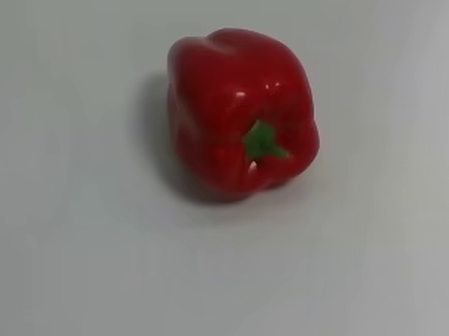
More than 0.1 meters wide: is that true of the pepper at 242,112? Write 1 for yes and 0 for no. 0
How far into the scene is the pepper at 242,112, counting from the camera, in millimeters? Roughly 420 millimeters
